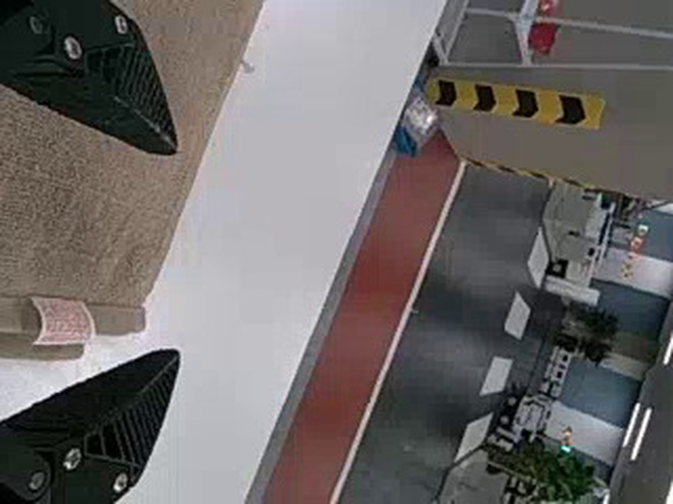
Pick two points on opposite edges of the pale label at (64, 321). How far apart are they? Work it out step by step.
Actual size: about 2.4 cm
Edges: (41, 321), (93, 321)
Apparent size = 93 - 41 = 52 px
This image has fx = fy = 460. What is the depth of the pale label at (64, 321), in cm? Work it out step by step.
Depth = focal length * actual size / apparent size = 460 * 2.4 / 52 = 21.2 cm
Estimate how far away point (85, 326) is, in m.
0.22
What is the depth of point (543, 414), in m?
8.41
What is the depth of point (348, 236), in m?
0.44
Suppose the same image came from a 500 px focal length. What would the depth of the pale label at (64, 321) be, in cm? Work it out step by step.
Depth = focal length * actual size / apparent size = 500 * 2.4 / 52 = 23.1 cm
